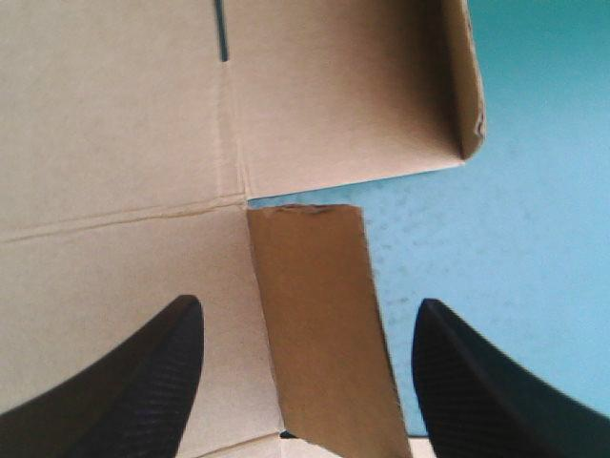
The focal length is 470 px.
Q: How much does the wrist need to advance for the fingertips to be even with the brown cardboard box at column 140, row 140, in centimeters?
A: Around 9 cm forward.
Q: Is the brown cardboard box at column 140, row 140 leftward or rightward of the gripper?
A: Should be left.
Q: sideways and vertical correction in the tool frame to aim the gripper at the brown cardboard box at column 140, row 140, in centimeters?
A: Go 7 cm left and 3 cm up.
